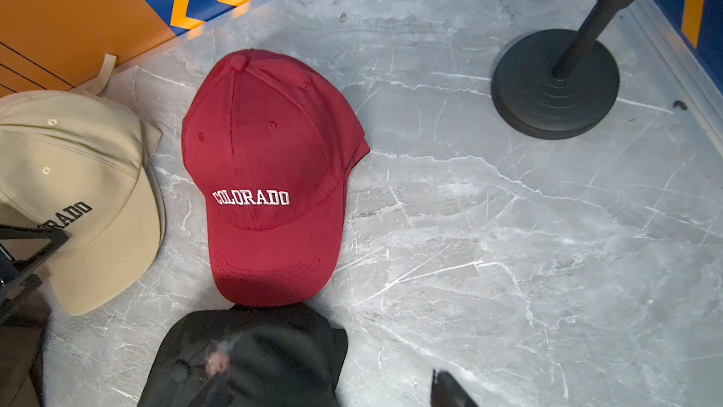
<question>Which object has less sideways clearance from the picture's right border, the red cap at <272, 141> or the beige cap at <51, 166>? Format: JSON</question>
<answer>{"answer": "the red cap"}</answer>
<question>If the beige cap at <51, 166> were shoved to the left across the picture, would it head toward the middle or the edge? Format: JSON</question>
<answer>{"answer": "the edge"}</answer>
